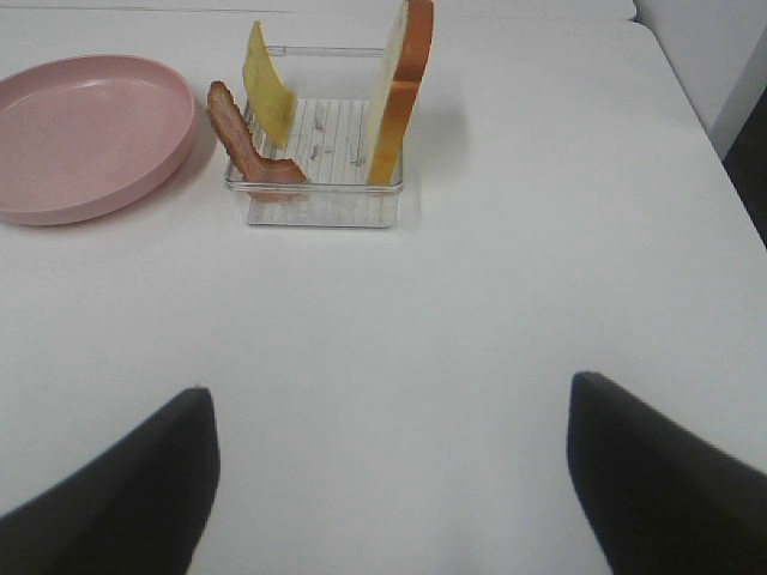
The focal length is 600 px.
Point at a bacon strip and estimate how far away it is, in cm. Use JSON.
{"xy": [257, 168], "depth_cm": 45.6}
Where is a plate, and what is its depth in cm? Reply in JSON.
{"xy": [97, 131], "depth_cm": 54.2}
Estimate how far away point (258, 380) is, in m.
0.39
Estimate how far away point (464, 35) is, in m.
0.66
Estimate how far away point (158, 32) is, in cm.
65.6
